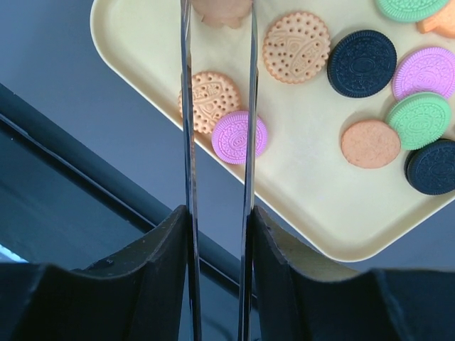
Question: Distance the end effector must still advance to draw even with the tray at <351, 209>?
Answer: 5.4 cm

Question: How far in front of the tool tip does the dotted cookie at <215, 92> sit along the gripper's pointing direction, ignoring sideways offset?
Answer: 10.3 cm

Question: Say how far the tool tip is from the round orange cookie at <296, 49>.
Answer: 12.9 cm

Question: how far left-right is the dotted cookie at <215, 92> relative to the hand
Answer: left: 0.5 cm

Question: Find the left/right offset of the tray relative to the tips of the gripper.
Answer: right: 11.6 cm

